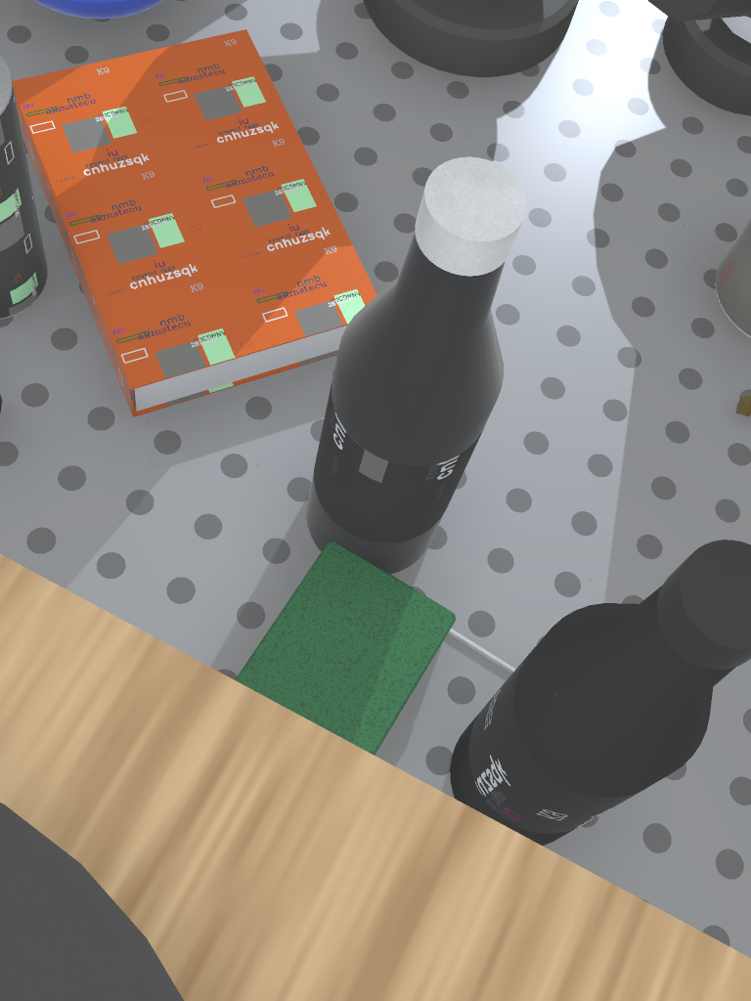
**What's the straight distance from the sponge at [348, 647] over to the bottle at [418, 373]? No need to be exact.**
6 inches

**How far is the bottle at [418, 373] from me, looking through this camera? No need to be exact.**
16 inches

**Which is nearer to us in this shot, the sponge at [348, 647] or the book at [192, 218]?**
The sponge

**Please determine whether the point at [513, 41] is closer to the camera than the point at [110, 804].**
No

